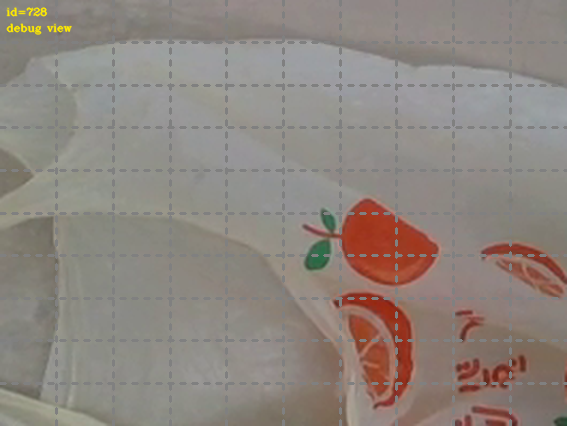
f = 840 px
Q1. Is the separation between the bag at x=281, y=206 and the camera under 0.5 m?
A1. Yes.

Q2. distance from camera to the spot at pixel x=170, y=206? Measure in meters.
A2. ~0.387 m.

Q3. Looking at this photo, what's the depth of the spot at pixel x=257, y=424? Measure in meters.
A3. ~0.395 m.

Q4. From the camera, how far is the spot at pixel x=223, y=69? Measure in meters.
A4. ~0.410 m.

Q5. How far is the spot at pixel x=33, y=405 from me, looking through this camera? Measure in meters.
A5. ~0.389 m.

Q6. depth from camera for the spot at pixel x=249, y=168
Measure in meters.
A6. ~0.379 m.

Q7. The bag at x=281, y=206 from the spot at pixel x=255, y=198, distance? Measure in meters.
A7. ~0.012 m.

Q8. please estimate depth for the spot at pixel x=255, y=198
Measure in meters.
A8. ~0.374 m.

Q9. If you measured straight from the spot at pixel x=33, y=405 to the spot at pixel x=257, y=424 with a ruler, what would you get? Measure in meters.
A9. ~0.098 m.

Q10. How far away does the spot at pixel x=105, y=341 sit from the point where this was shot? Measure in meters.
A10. ~0.404 m.

